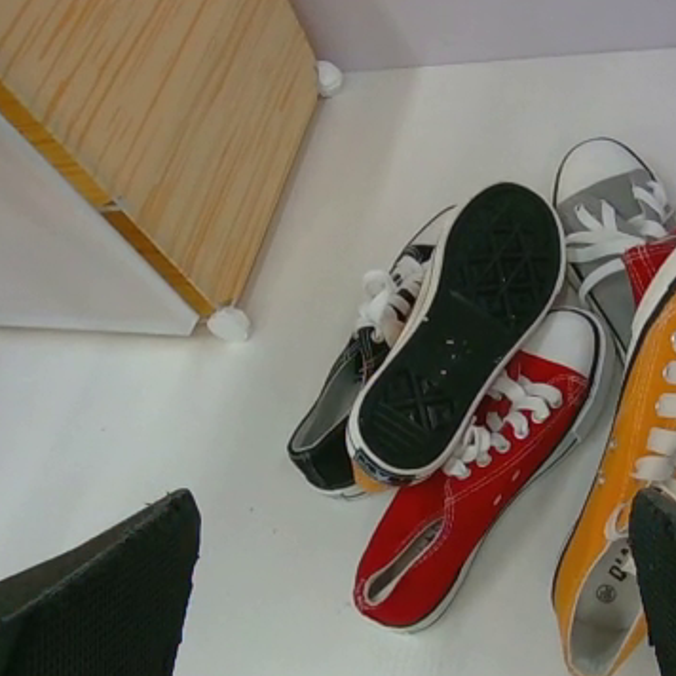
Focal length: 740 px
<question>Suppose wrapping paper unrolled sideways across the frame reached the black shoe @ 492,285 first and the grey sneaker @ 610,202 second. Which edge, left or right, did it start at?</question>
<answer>left</answer>
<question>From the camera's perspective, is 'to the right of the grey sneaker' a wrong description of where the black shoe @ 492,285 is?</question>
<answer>yes</answer>
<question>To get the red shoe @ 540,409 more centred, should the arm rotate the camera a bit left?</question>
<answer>no</answer>
